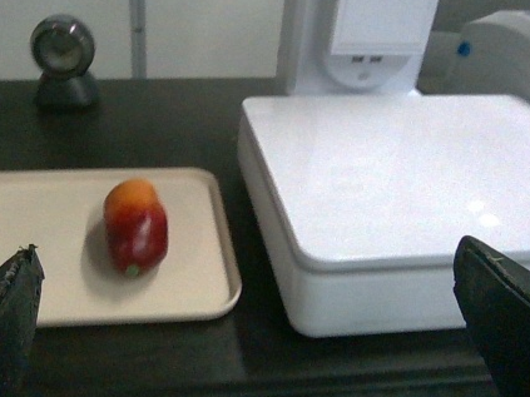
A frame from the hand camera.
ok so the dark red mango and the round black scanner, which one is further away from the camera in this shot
the round black scanner
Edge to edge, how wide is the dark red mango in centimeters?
5.4cm
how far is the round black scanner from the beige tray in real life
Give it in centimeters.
33.4cm
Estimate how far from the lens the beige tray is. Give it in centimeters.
49.0cm
